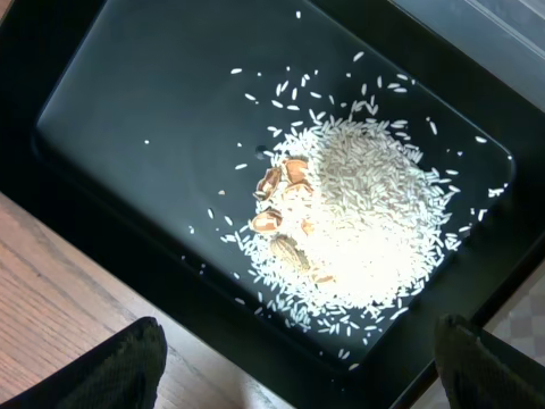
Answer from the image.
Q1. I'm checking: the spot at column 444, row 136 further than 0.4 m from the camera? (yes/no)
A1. No

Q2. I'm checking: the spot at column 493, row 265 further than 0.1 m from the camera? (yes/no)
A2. Yes

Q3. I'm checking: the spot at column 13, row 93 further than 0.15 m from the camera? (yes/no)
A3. Yes

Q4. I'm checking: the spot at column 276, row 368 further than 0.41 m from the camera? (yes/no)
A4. No

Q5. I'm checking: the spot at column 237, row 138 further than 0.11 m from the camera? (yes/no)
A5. Yes

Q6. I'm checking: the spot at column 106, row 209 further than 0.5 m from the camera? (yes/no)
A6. No

